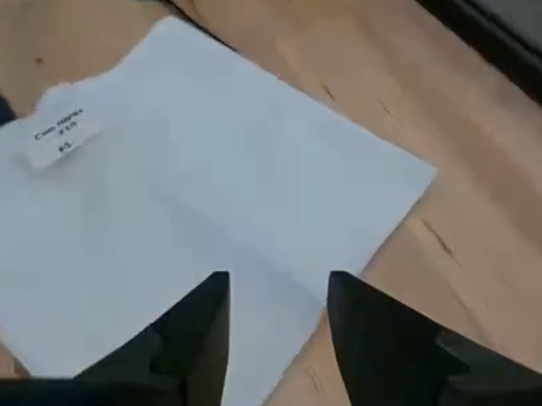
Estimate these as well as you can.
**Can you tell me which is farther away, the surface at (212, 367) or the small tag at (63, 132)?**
Measured from the camera, the farther of the surface at (212, 367) and the small tag at (63, 132) is the small tag at (63, 132).

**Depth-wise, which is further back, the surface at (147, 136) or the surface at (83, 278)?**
Between the surface at (83, 278) and the surface at (147, 136), the one that lies farther from the camera is the surface at (147, 136).

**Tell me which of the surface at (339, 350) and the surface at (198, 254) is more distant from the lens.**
Given the surface at (339, 350) and the surface at (198, 254), the farther one from the lens is the surface at (198, 254).

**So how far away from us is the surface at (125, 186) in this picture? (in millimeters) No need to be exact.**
Measured from the camera, the surface at (125, 186) is 264 mm away.

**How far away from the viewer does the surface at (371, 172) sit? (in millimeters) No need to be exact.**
The surface at (371, 172) is at a depth of 275 mm.

